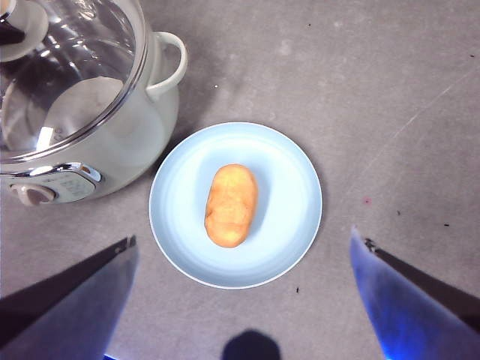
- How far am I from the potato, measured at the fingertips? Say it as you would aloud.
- twenty-two centimetres
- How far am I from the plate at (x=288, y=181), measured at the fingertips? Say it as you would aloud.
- twenty-nine centimetres
